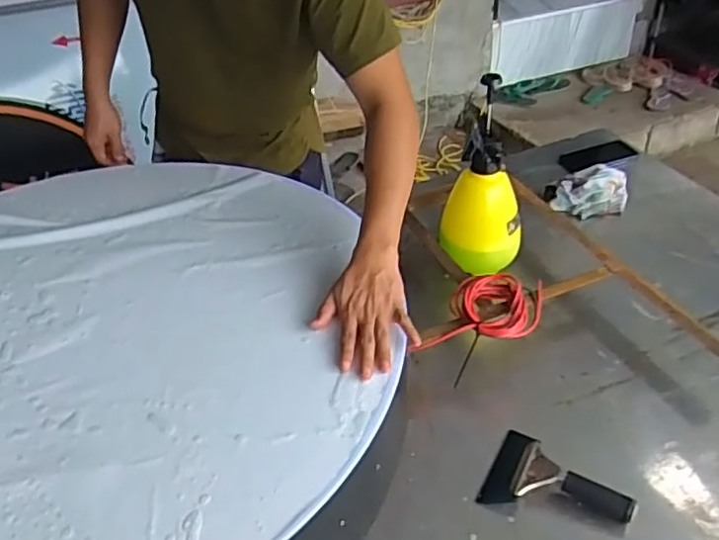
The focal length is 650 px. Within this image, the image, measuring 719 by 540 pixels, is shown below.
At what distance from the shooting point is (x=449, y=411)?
95.4 centimetres

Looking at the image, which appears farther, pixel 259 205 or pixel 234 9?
pixel 259 205

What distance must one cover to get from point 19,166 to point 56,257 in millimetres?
1023

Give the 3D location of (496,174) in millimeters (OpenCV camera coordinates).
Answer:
(227, -158, 1088)

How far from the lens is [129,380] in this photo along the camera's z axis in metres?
0.82

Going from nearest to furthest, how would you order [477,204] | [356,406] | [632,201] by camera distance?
[356,406] → [477,204] → [632,201]

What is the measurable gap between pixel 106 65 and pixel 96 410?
0.76 metres

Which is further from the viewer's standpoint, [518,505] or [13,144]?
[13,144]

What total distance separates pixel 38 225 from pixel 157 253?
26.0 centimetres

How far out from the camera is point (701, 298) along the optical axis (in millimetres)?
1157

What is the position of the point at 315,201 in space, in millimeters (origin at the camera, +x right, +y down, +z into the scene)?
(-76, -118, 1127)

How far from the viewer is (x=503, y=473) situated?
33.53 inches

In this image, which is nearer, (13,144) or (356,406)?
(356,406)

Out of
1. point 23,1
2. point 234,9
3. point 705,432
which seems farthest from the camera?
point 23,1

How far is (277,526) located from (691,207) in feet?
3.62

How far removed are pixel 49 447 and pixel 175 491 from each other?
0.17m

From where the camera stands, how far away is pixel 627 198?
1368 millimetres

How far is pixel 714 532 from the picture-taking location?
79.2cm

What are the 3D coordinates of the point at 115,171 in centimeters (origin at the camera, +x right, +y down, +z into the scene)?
(-45.9, -18.5, 122.9)

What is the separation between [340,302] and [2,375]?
1.456 ft

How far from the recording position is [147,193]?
116.9 cm

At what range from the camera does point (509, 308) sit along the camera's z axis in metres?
1.00

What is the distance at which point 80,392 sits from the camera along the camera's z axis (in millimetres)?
809
